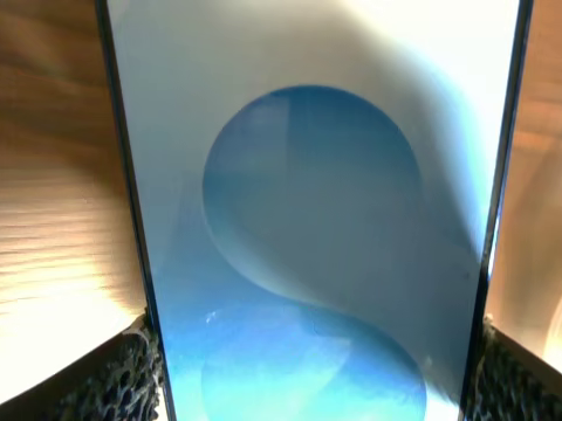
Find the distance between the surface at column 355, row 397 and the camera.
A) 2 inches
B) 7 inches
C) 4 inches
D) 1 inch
C)
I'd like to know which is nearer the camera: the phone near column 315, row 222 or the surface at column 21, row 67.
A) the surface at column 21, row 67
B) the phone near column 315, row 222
B)
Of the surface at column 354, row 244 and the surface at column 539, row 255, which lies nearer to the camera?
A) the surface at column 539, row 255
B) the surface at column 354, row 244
B)
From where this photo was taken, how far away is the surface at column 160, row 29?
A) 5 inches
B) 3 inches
B)
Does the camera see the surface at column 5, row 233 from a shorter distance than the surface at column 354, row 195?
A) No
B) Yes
A)
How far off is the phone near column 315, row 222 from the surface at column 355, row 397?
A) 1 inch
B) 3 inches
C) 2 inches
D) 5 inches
C)
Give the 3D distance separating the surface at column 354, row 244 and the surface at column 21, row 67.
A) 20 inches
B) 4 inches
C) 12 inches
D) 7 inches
B)
